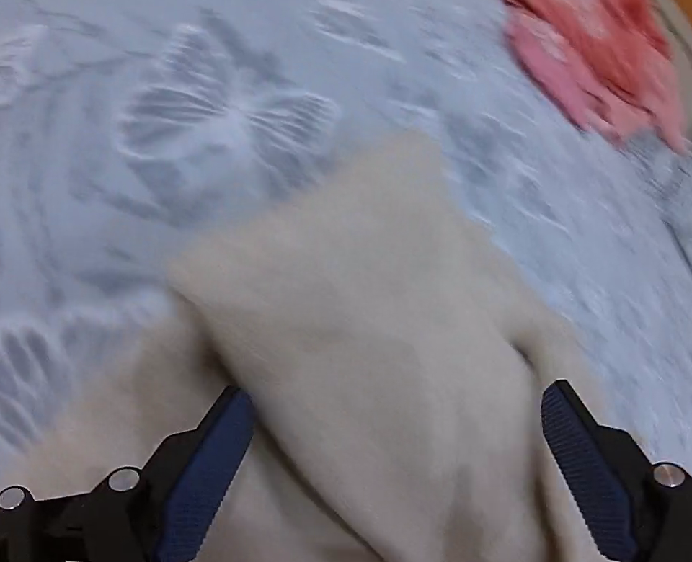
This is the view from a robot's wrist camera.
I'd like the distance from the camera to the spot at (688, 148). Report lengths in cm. 103.7 cm
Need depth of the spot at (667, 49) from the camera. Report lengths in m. 0.996 m
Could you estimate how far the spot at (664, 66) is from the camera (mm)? 979 mm
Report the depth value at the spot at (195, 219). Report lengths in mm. 185 mm
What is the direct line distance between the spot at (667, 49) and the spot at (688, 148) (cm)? 34.0 cm
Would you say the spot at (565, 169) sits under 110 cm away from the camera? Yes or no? yes
